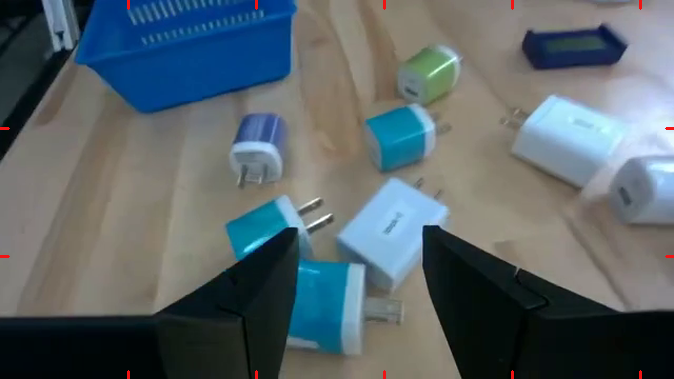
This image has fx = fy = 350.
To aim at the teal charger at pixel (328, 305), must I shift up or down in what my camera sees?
down
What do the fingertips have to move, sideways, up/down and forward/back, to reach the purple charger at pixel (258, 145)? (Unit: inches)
left: 2.2 inches, then up: 0.3 inches, then forward: 3.9 inches
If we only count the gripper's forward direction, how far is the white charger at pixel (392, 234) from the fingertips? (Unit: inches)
approximately 1.9 inches
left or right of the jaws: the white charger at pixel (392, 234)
right
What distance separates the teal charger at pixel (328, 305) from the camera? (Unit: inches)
approximately 5.5 inches
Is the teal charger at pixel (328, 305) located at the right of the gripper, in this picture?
no
